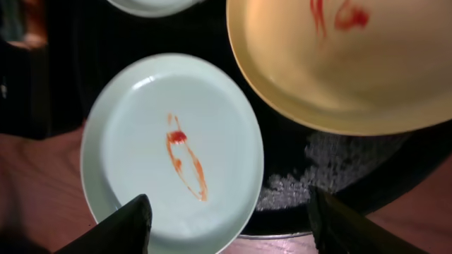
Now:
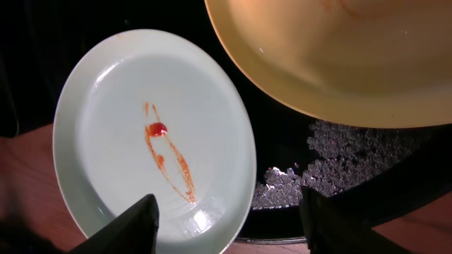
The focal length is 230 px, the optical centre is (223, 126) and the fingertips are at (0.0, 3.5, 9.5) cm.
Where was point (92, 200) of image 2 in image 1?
[109, 198]
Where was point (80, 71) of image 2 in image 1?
[114, 84]
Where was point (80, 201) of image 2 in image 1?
[99, 199]
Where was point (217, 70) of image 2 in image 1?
[235, 90]
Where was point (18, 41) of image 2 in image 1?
[63, 57]
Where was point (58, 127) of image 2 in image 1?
[89, 130]
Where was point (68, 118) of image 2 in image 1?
[98, 123]
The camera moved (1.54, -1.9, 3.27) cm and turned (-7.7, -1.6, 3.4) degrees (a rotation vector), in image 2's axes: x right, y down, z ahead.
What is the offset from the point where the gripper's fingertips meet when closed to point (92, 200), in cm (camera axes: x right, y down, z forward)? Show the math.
In image 1: (109, 198)
Lens distortion: small
Corrected for the turn = (109, 198) rotated by (7.7, 1.6, -3.4) degrees = (124, 171)
Disparity in x = 124 − 92 = 32 px
Pixels from centre = 124 − 223 = -99 px
Depth = (focal length × move right − pixels from centre × move ahead) ÷ disparity = (230 × 1.54 − (-99) × 3.27) ÷ 32 = (354.2 − (-323.73)) ÷ 32 = 677.93 ÷ 32 = 21.2 cm
Right of the camera ≈ -12.3 cm
Down from the camera ≈ 6.9 cm
From the fingertips = (right, down, depth) − fingertips = (-12.3, 6.9, 21.2) − (0.0, 3.5, 9.5) = (-12.3, 3.4, 11.7) cm
If I closed now, would that point be between the fingertips? no
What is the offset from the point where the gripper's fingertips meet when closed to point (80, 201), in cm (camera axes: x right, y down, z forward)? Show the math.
In image 1: (99, 199)
Lens distortion: small
Corrected for the turn = (99, 199) rotated by (7.7, 1.6, -3.4) degrees = (115, 172)
Disparity in x = 115 − 80 = 35 px
Pixels from centre = 115 − 223 = -108 px
Depth = (focal length × move right − pixels from centre × move ahead) ÷ disparity = (230 × 1.54 − (-108) × 3.27) ÷ 35 = (354.2 − (-353.16)) ÷ 35 = 707.36 ÷ 35 = 20.2 cm
Right of the camera ≈ -12.8 cm
Down from the camera ≈ 6.7 cm
From the fingertips = (right, down, depth) − fingertips = (-12.8, 6.7, 20.2) − (0.0, 3.5, 9.5) = (-12.8, 3.2, 10.7) cm
If I closed now, would that point be between the fingertips? no
